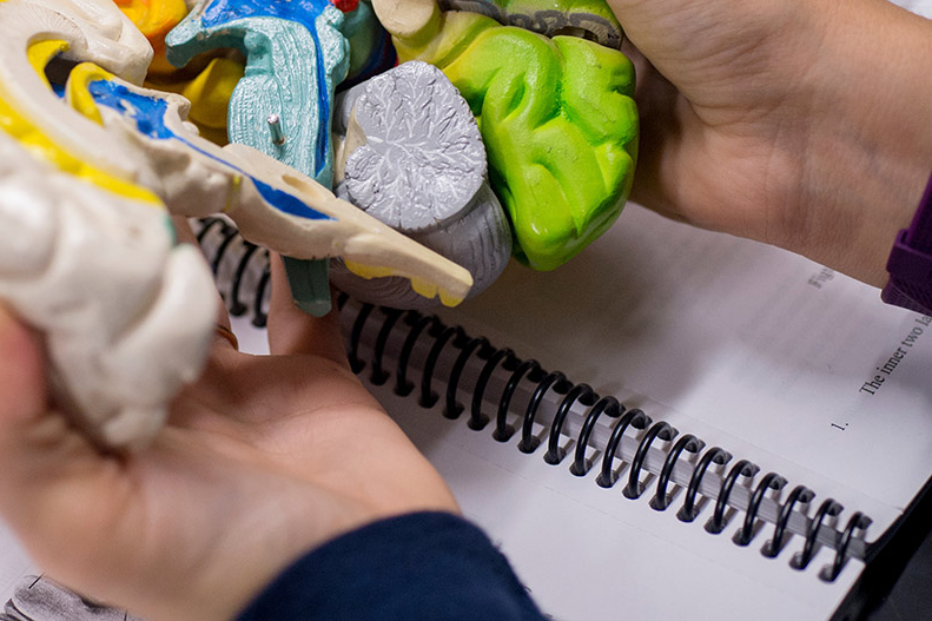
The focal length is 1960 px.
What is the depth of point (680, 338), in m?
0.474
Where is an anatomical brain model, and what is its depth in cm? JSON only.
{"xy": [211, 76], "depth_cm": 45.8}
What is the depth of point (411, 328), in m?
0.475
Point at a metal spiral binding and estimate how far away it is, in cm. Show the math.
Location: (574, 416)
Endpoints: (204, 253), (866, 557)
Apparent span = sqrt((866 - 204)^2 + (557 - 253)^2) = 728 px
Physical span: about 17.1 cm
Distance from the camera = focal length * physical span / apparent span = 1960 * 17.1 / 728 = 46.0 cm
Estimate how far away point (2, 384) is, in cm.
35.4
